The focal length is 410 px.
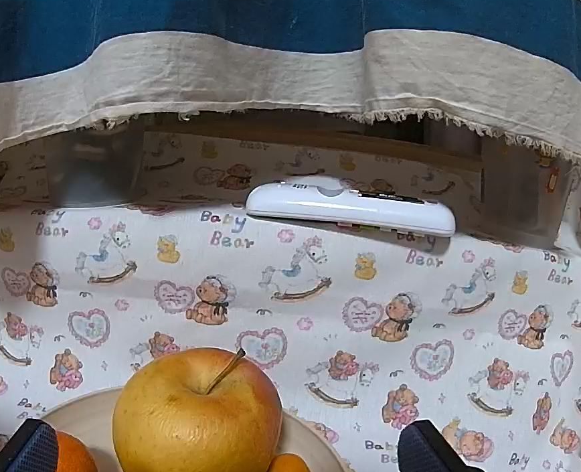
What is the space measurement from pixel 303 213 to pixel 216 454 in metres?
0.158

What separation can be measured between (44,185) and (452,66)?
1.183 feet

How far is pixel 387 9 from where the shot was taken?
8.31 inches

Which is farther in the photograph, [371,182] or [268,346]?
[371,182]

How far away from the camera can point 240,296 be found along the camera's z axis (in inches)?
10.82

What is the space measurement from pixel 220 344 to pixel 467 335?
0.189 m

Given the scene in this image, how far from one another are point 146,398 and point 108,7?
0.213m

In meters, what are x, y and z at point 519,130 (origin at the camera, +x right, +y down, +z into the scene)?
(0.131, -0.064, 0.205)

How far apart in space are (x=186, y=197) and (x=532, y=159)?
286 millimetres

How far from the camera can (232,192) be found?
34.8cm

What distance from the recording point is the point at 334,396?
0.947ft

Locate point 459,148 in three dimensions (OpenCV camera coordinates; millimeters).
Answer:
(199, -107, 449)

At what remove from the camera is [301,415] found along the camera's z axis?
28.2cm

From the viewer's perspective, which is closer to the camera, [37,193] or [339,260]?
[339,260]

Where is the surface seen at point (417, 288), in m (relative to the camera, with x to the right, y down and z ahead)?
(0.090, 0.034, 0.278)

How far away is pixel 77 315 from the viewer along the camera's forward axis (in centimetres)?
27.6

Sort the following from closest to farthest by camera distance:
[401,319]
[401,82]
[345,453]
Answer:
[401,82]
[345,453]
[401,319]

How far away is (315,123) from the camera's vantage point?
428 millimetres

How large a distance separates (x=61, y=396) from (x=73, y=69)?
0.788 feet

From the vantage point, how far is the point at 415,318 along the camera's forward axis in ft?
0.928

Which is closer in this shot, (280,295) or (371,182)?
(280,295)

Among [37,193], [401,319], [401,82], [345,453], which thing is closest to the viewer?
[401,82]

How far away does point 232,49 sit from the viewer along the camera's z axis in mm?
234
